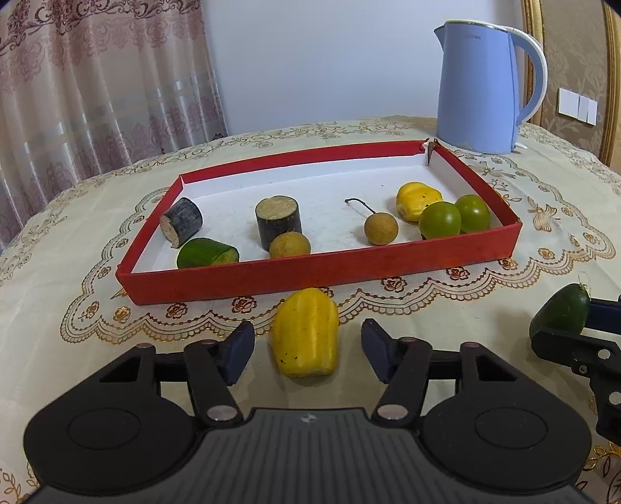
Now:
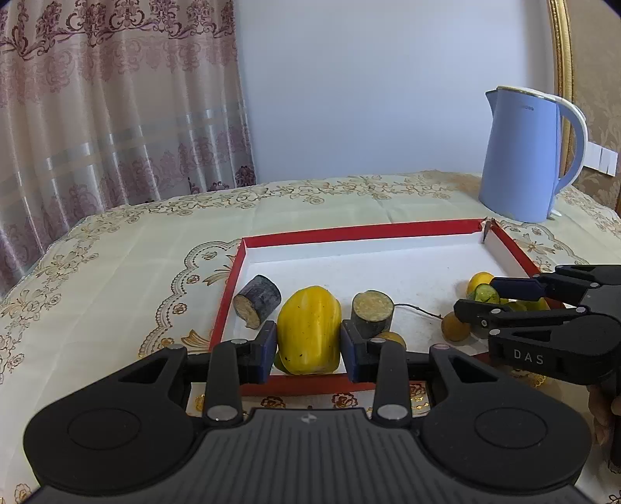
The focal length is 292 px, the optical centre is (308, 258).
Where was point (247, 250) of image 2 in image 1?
[184, 186]
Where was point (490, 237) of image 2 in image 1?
[434, 159]
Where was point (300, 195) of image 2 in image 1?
[251, 142]
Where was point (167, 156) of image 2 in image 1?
[139, 128]
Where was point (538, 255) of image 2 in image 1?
[494, 177]
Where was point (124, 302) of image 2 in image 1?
[79, 247]
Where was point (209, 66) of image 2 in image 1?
[177, 41]
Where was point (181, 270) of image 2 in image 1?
[131, 214]
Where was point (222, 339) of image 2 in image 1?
[142, 255]
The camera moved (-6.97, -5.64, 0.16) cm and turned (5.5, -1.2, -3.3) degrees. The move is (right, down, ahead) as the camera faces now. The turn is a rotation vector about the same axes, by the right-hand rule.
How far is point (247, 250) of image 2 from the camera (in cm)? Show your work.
In image 1: (184, 186)
Lens distortion: too large to triangulate
Depth by eye ≈ 33.8 cm
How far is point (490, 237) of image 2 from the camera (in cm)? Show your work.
In image 1: (434, 159)
Lens distortion: too large to triangulate
Depth by eye ≈ 32.6 cm
